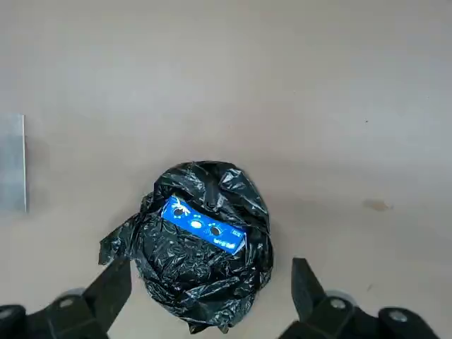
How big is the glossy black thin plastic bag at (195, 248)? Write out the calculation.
Actual span: about 35.8 cm
Opposite edges: (156, 300), (249, 178)
Span in the image = sqrt((249 - 156)^2 + (300 - 178)^2) = 153 px
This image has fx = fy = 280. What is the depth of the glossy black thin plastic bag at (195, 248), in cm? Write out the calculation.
Distance from the camera = focal length * actual span / span in the image = 280 * 35.8 / 153 = 65.5 cm
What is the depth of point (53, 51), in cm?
57.6
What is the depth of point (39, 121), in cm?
60.1
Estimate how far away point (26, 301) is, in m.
0.677
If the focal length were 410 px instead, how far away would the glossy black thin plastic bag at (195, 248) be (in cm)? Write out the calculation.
Distance from the camera = focal length * actual span / span in the image = 410 * 35.8 / 153 = 95.9 cm
